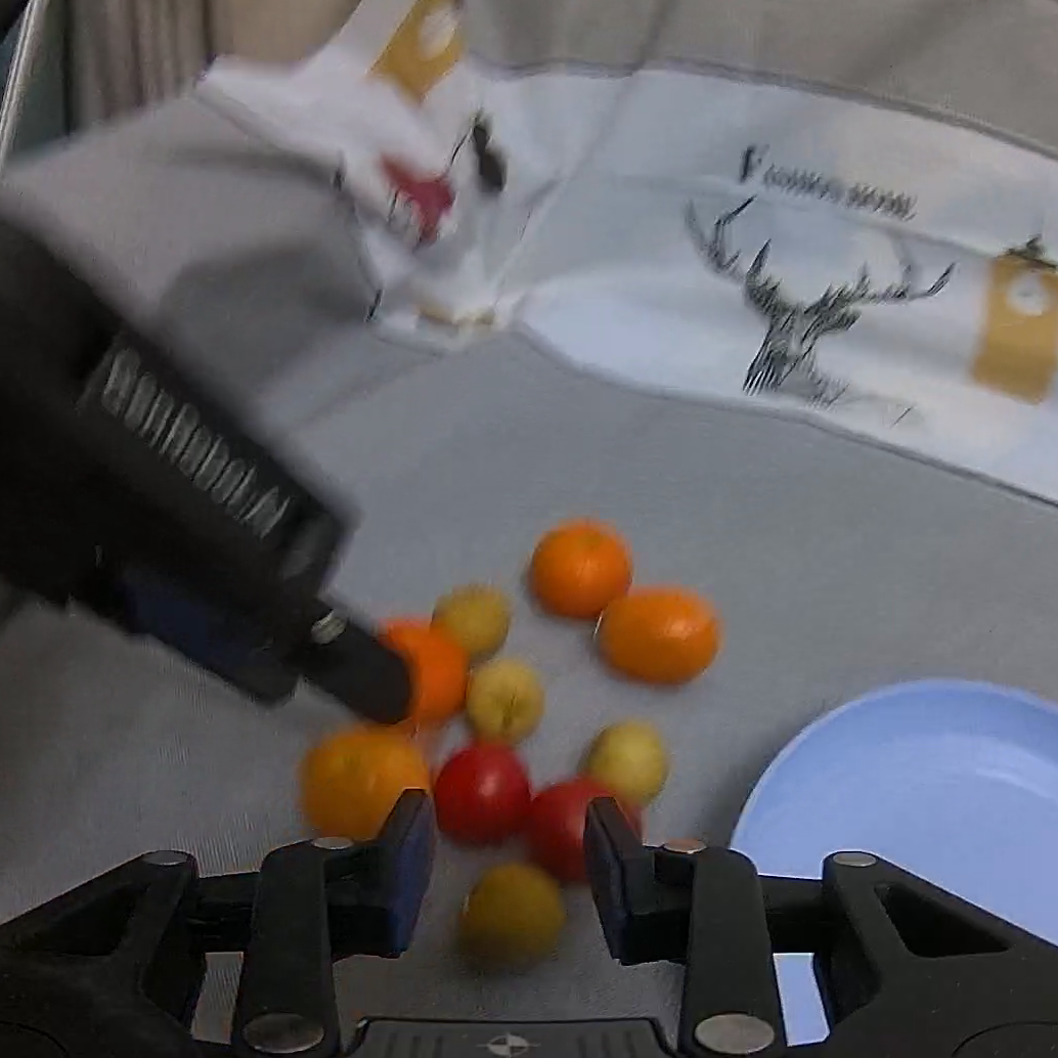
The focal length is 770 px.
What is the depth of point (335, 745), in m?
0.214
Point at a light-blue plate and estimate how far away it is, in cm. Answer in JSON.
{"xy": [980, 788], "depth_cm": 23.7}
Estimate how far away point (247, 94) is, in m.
0.365
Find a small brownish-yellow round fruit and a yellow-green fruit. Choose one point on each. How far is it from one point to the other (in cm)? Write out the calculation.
Small brownish-yellow round fruit: pixel (515, 909), depth: about 19.7 cm
Yellow-green fruit: pixel (475, 613), depth: about 27.7 cm
Gap in the image plane: about 8.3 cm
Depth gap = 27.7 - 19.7 = 8.0 cm
Distance = sqrt(gap in the image plane^2 + depth gap^2) = sqrt(8.3^2 + 8.0^2) = 11.5 cm
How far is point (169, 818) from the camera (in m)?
0.237
